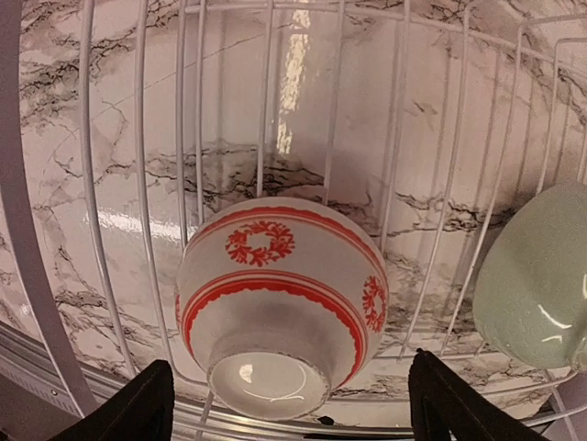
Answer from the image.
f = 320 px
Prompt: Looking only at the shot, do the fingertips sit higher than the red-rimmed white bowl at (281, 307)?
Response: No.

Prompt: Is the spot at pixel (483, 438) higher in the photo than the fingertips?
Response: No.

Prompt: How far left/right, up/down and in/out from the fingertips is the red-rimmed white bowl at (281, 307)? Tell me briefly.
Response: 0.1 in left, 0.4 in up and 0.9 in forward.

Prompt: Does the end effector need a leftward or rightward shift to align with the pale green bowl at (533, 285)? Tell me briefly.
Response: Going by the photo, right.

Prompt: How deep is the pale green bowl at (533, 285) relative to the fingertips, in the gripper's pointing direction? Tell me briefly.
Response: Around 1.3 in to go.

